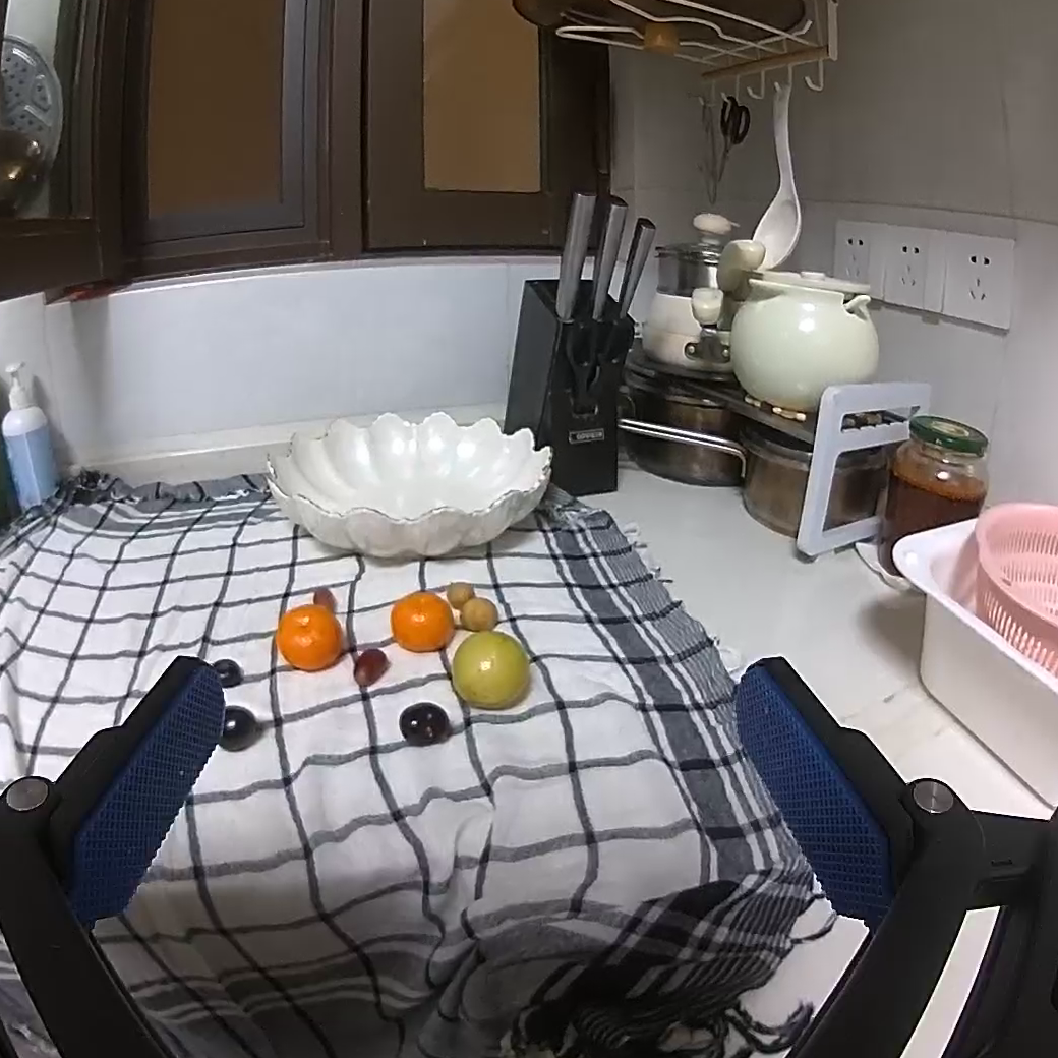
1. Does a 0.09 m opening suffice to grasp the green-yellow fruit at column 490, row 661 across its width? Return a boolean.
True
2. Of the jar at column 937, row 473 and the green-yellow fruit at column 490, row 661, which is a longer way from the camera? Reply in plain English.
I think the jar.
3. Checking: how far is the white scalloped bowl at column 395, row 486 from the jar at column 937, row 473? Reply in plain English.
It's about 0.57 m.
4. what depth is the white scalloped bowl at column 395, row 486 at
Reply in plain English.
Maybe 0.71 m.
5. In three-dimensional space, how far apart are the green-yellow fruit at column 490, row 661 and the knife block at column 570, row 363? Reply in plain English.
About 0.37 m apart.
